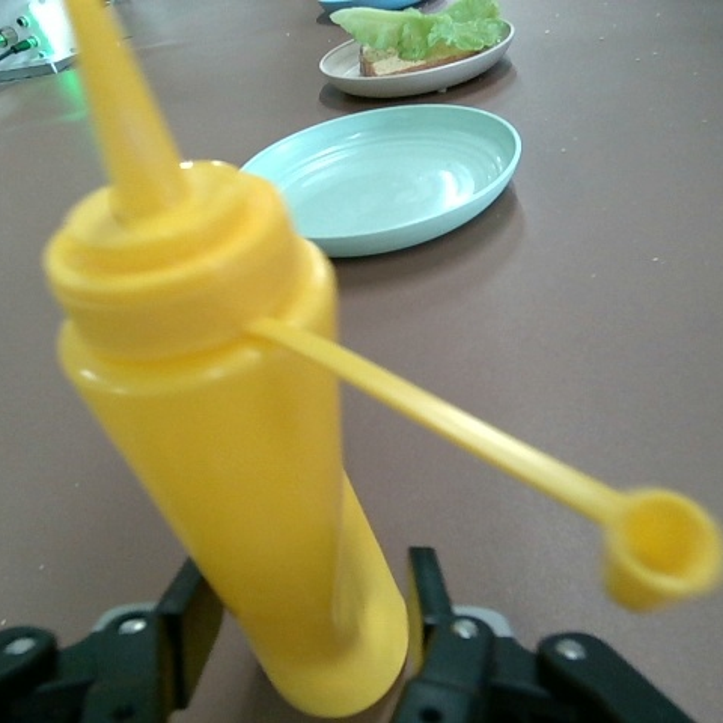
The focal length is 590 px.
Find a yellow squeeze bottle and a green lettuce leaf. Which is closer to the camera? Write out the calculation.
Yellow squeeze bottle: at (179, 255), depth ≈ 7.1 cm
Green lettuce leaf: at (467, 26), depth ≈ 57.4 cm
Compare the depths: 7.1 < 57.4
Closer: yellow squeeze bottle
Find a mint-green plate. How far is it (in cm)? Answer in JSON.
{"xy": [374, 181], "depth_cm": 42.0}
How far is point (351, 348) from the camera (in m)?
0.291
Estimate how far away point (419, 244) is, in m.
0.352
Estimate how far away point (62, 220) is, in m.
0.487
